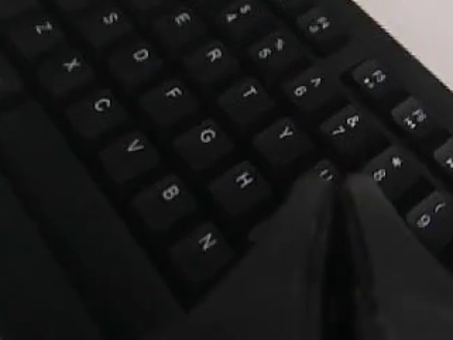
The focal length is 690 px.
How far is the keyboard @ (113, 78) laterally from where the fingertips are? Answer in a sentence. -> The horizontal offset in the image from the tool tip to the keyboard is 2.7 in to the left.
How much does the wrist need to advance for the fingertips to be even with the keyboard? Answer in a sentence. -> The forward offset of the keyboard from the gripper's fingertips along the gripper's pointing direction is 4.2 in.
